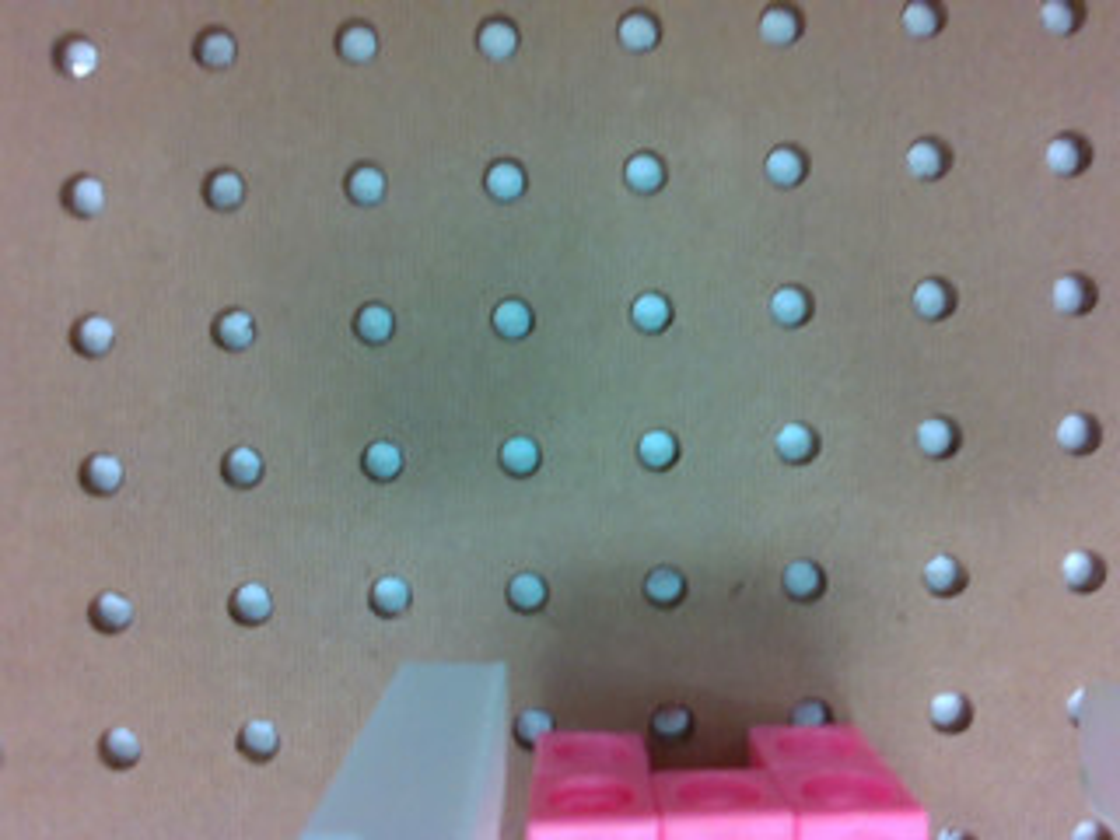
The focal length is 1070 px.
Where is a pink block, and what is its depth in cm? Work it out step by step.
Location: (715, 792)
Edges: (659, 805), (789, 805)
Size in the image = 789 - 659 = 130 px
Actual size: about 1.9 cm
Depth = focal length * actual size / size in the image = 1070 * 1.9 / 130 = 15.6 cm
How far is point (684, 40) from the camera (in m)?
0.193
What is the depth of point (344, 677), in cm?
19.7
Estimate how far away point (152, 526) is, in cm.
19.6
